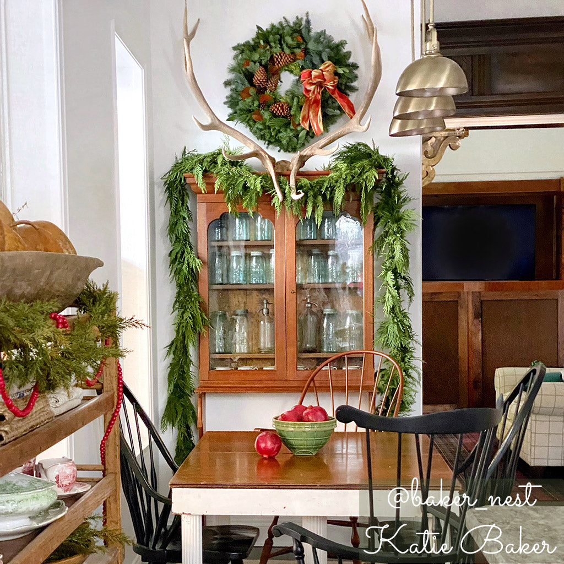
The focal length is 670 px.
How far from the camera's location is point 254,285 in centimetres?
359

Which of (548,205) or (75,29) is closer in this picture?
(75,29)

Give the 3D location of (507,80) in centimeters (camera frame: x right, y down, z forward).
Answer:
(151, -134, 448)

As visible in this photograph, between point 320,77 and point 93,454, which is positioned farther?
point 320,77

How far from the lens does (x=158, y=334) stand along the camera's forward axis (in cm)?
365

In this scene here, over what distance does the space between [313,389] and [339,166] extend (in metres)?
1.16

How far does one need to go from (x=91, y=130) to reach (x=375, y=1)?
75.0 inches

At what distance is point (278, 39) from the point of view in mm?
3604

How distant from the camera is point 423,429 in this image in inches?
66.4

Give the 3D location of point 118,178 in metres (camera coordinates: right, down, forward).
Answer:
(-0.70, -0.44, 2.87)

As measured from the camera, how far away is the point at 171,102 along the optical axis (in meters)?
3.71

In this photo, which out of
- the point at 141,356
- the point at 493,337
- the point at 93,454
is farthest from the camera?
the point at 493,337

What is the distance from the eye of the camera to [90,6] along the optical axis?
2531 mm

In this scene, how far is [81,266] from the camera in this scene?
136 cm

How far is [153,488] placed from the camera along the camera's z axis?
281cm

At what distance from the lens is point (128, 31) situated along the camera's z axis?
319 cm

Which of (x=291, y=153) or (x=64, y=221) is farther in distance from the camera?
(x=291, y=153)

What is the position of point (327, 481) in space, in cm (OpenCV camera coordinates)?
(14, 61, 205)

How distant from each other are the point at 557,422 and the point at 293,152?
2.68 metres

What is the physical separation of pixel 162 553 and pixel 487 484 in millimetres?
1139

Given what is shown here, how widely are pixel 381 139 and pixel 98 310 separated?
2.49 m

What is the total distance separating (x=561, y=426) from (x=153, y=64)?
140 inches

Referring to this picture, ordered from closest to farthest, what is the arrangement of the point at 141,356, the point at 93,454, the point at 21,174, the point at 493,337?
the point at 21,174, the point at 93,454, the point at 141,356, the point at 493,337
